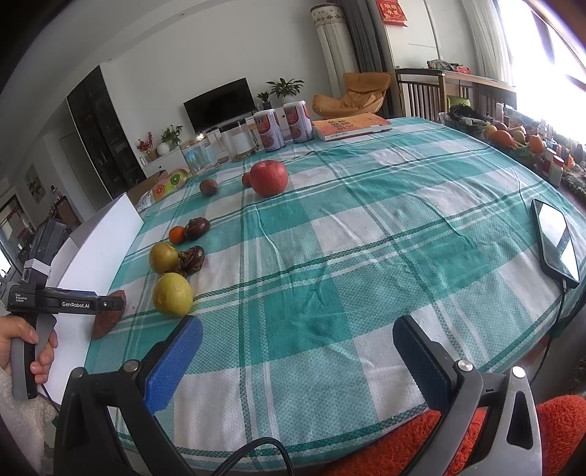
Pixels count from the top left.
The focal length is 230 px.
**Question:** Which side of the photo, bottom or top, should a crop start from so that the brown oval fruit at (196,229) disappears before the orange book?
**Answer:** Bottom

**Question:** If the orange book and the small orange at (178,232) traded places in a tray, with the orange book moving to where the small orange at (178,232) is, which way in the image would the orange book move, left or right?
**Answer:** Left

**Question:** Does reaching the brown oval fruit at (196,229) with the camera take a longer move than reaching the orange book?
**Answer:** No

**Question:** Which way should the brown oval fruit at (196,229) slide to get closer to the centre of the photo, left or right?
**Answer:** Right

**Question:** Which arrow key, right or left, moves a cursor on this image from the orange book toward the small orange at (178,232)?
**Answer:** Left

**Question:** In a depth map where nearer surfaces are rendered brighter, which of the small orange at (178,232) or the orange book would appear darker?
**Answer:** The orange book

